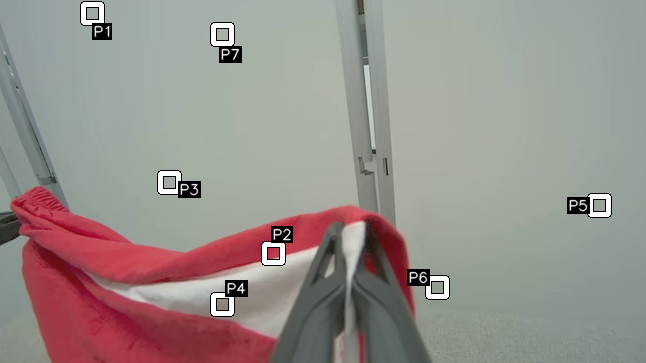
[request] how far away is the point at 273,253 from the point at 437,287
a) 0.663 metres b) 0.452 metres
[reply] a) 0.663 metres
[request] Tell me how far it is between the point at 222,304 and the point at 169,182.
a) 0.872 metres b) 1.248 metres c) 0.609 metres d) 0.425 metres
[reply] a) 0.872 metres
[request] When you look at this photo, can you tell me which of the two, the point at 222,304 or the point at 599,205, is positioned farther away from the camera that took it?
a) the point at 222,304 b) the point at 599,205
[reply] b) the point at 599,205
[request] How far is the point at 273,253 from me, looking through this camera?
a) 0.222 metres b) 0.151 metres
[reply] b) 0.151 metres
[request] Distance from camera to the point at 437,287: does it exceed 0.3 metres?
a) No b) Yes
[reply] b) Yes
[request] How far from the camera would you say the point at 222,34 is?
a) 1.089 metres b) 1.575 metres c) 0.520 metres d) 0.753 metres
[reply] d) 0.753 metres
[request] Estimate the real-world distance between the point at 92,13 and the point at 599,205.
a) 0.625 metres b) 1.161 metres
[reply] b) 1.161 metres
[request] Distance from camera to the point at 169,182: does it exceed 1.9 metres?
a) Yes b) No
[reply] b) No
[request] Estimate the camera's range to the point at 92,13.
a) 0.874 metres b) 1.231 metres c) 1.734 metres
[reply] a) 0.874 metres
